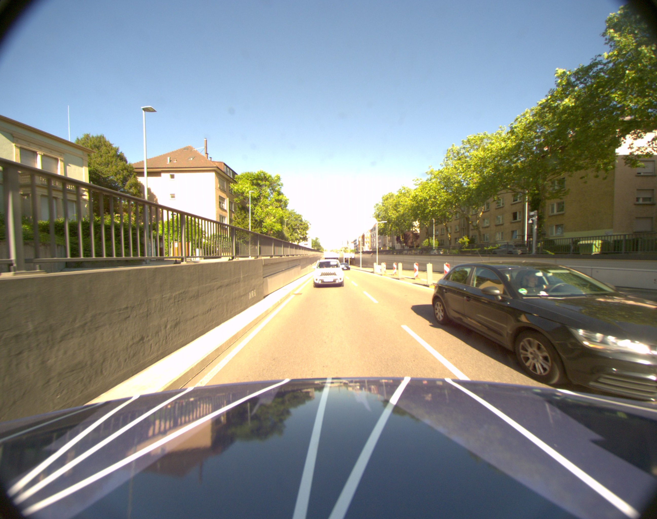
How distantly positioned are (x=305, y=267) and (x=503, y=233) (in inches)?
1331

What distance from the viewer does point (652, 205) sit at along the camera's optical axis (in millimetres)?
22669

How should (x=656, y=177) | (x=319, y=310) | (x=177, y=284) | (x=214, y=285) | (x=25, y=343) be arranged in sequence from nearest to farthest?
1. (x=25, y=343)
2. (x=177, y=284)
3. (x=214, y=285)
4. (x=319, y=310)
5. (x=656, y=177)

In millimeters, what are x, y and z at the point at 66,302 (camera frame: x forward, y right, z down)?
(2191, -2498, 382)

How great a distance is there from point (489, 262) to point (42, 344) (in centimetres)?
2502

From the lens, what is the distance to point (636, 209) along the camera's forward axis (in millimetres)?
22679

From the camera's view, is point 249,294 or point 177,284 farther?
point 249,294

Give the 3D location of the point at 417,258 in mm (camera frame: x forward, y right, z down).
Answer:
(37561, 14258, -627)

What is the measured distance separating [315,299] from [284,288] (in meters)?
3.52

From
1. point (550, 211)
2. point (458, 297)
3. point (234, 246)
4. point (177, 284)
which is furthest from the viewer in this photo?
point (550, 211)

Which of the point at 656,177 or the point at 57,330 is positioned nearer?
the point at 57,330

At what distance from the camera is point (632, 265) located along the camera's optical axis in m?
10.9

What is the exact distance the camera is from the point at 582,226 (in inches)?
1002

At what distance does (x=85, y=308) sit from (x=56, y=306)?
256mm

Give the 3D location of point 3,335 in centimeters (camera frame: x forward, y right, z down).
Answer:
(176, -249, 56)

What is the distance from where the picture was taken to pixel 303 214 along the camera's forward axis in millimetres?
63420

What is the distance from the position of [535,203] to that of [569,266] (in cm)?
1499

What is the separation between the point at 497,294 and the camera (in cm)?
483

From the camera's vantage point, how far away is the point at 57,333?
6.91 feet

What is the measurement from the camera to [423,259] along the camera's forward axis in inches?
1378

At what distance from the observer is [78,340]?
2.28 metres

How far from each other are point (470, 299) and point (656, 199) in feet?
117
